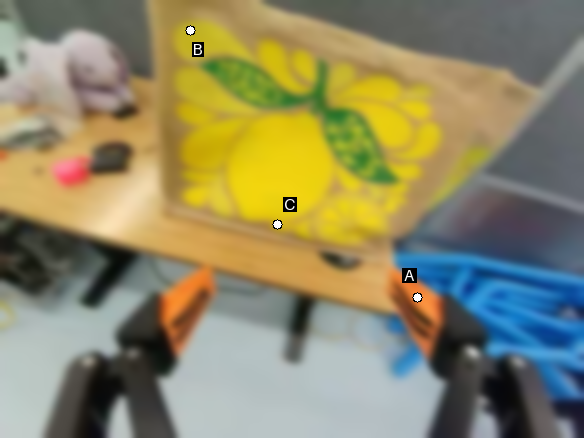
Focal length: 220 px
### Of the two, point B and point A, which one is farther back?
Point B.

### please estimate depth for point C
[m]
0.395 m.

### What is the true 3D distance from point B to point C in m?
0.280 m.

